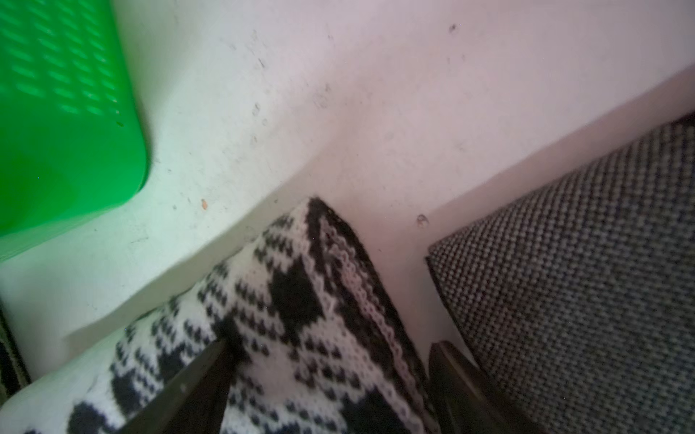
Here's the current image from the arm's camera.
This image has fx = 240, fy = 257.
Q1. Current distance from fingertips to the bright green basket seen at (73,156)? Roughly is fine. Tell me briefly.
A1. Close to 154 mm.

